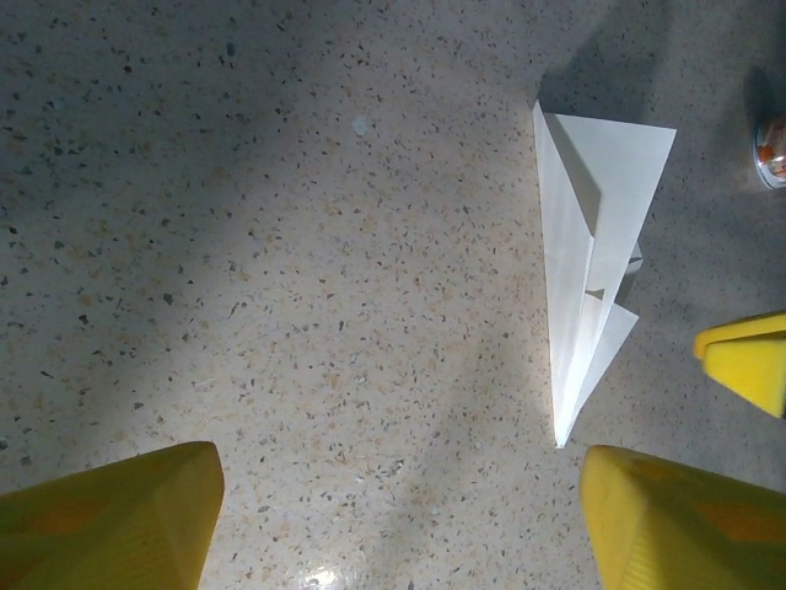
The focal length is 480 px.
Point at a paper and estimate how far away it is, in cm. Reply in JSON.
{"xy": [598, 166], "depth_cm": 32.2}
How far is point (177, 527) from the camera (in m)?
0.08
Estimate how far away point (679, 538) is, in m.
0.06
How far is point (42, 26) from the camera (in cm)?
16.2
